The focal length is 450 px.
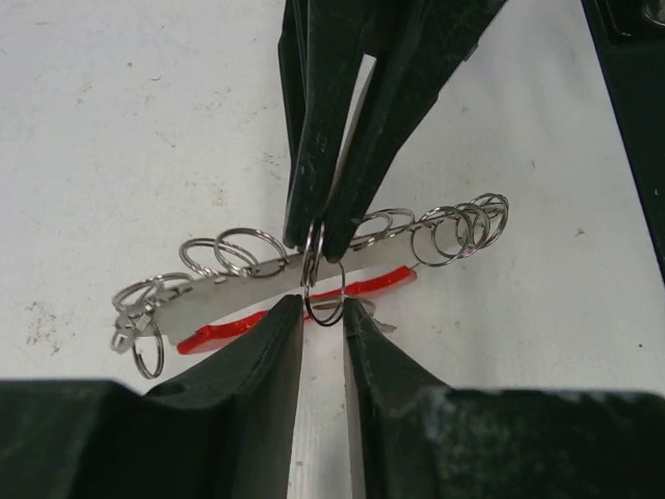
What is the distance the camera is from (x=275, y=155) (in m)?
0.296

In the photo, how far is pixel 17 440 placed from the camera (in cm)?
3.1

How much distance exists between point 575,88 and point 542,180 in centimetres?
7.7

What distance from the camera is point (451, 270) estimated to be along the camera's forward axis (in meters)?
0.252

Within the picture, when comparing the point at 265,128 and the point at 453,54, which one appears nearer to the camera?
the point at 453,54

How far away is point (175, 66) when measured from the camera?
338 mm

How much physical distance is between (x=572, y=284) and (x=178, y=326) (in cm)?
20.3

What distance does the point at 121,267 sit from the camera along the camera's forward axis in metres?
0.274

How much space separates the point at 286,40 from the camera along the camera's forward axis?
15.5cm

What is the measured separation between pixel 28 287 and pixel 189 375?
0.248 metres

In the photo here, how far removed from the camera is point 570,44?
310mm

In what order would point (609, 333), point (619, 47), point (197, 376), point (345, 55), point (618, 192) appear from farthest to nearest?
point (619, 47)
point (618, 192)
point (609, 333)
point (345, 55)
point (197, 376)

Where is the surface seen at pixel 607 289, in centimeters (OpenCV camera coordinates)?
(14.8, 2.2, 23.9)

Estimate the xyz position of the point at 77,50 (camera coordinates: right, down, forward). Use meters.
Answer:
(-0.202, -0.157, 0.356)

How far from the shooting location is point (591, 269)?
0.801 feet

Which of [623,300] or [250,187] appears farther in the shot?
[250,187]

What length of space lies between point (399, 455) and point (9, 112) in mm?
400
